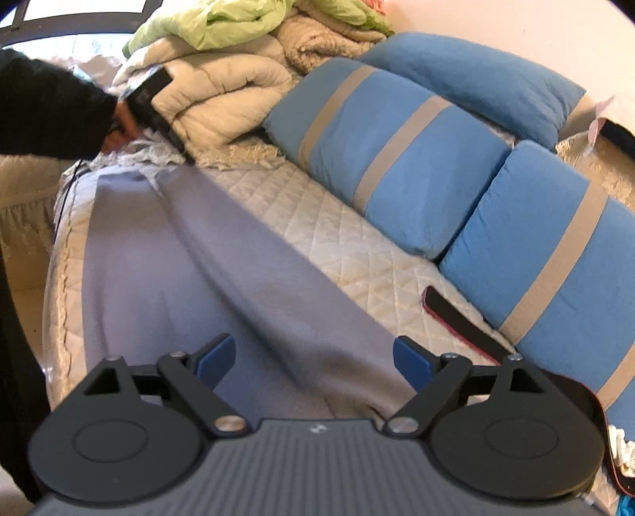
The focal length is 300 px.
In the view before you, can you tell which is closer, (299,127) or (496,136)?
(496,136)

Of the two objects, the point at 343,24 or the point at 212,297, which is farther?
the point at 343,24

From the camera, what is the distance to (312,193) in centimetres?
63.3

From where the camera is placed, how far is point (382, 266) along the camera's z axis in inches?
17.93

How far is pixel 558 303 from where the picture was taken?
34.2 cm

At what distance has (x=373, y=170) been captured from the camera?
57.5 centimetres

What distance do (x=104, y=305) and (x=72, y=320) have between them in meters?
0.04

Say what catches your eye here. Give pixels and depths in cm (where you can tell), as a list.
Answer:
- black sleeve [47,106]
- light green cloth [222,24]: 46.9 cm
- quilt [337,222]: 56.5 cm
- cream comforter [222,99]: 64.1 cm
- striped cushions [397,158]: 54.5 cm
- grey garment [178,270]: 30.0 cm

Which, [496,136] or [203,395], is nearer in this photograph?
[203,395]

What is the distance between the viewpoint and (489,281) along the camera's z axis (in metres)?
0.43

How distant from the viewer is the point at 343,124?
2.010 ft

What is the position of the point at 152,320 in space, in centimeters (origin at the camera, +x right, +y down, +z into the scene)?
(-14.9, 4.8, 23.9)

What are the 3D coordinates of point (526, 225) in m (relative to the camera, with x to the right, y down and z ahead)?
(0.348, -0.071, 0.394)

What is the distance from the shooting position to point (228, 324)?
259mm

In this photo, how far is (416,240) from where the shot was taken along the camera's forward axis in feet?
1.71

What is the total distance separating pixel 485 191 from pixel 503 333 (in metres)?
0.26

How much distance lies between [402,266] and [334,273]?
5.84 inches

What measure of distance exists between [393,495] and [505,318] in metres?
0.48
